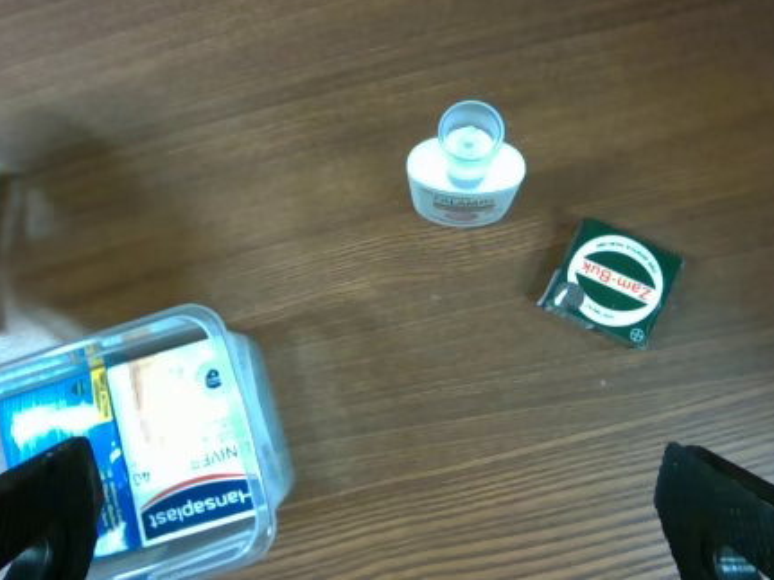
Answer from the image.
Which direction and how far sideways to align the fingertips with the small white-capped bottle? Answer: 3.3 centimeters to the right
By how much, and which way, is the dark green square Zam-Buk packet off to the side of the gripper? Answer: 13.2 centimeters to the right
Camera-to-dark green square Zam-Buk packet range? Answer: ~35.7 centimeters
